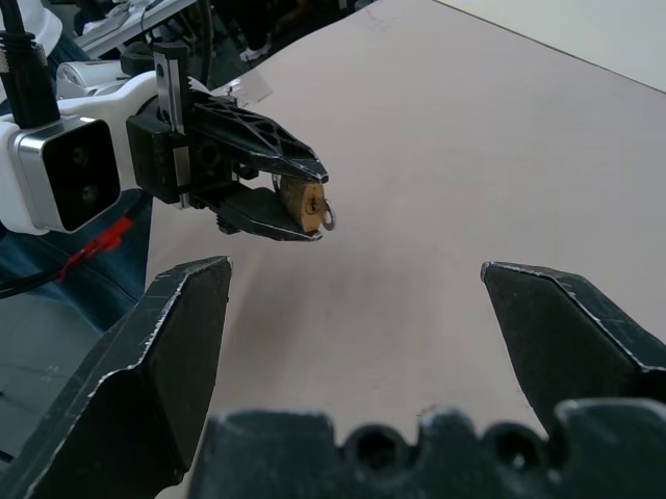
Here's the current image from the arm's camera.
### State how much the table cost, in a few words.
Can't tell from the photo.

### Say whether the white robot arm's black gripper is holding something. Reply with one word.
Yes

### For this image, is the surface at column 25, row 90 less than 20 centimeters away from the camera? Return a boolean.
True

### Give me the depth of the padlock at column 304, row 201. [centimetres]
About 18.0 centimeters.

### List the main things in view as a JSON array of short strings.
["white robot arm", "black gripper fingers", "camera module", "small brass-coloured object with metal ring", "table", "black cables", "red tape", "blue jeans"]

